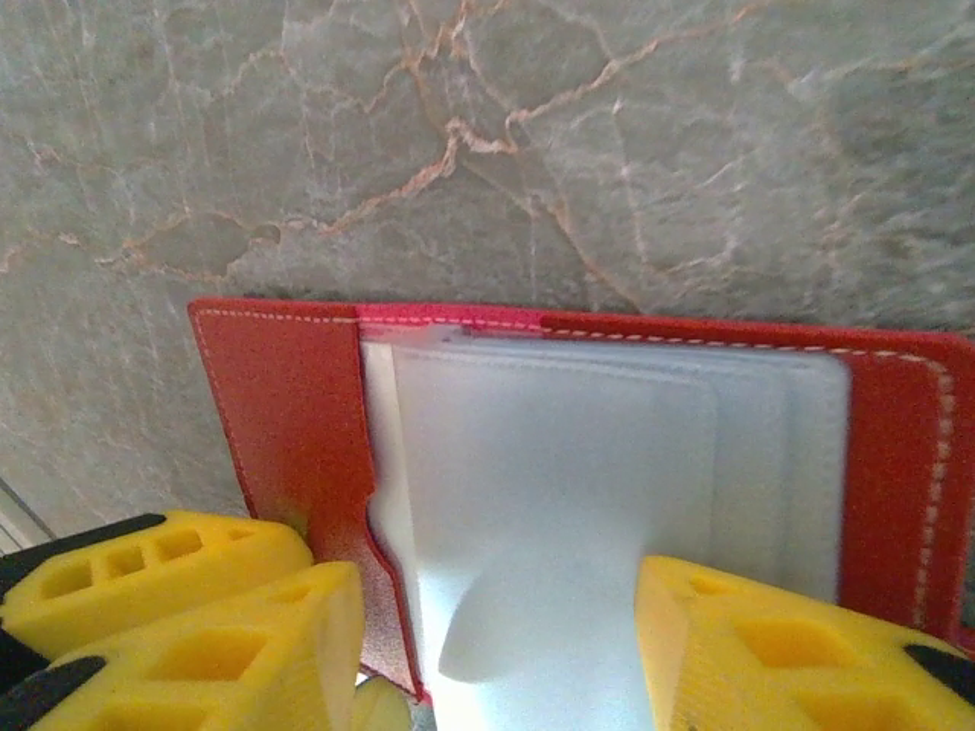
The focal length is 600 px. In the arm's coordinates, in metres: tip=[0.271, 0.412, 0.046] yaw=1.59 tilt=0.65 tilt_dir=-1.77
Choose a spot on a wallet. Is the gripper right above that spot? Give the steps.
Wallet: at (489, 456)
Spot straight below the gripper: (550, 534)
Offset right in the picture ≈ -0.013 m
Offset up in the picture ≈ 0.012 m
Picture right, in the arm's axes = (cos(yaw), sin(yaw)) = (cos(1.59), sin(1.59)) = (-0.019, 1.000)
Picture up, in the arm's axes = (-sin(yaw), cos(yaw)) = (-1.000, -0.019)
Move = offset right · picture right + offset up · picture up = -0.013 · (-0.019, 1.000) + 0.012 · (-1.000, -0.019) = (-0.012, -0.013) m
Target = tip + move = (0.271, 0.412) + (-0.012, -0.013) = (0.259, 0.399) m
Distance to move = √((-0.012)² + (-0.013)²) = 0.018 m
Lined up (within 0.02 m)? 0.018 < 0.02, so yes
